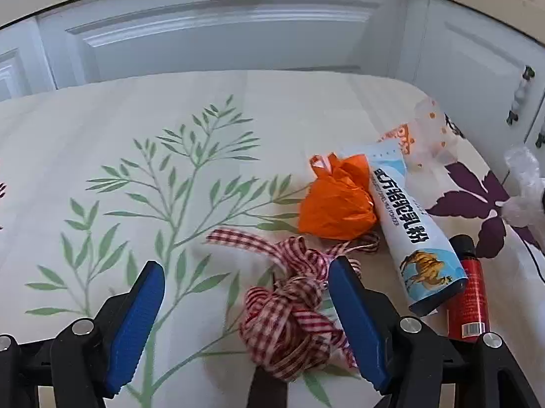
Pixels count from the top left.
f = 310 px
From the look of it, the orange-printed wrapper is 0.20 meters from the camera.
The camera's distance to the flowered tablecloth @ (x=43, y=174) comes out to 0.22 meters.
The red tube @ (x=471, y=293) and the flowered tablecloth @ (x=43, y=174) are 0.31 meters apart.
The width of the orange plastic bag is 0.04 meters.
From the camera's viewpoint, the closer of the orange plastic bag and the red-checked ribbon is the red-checked ribbon.
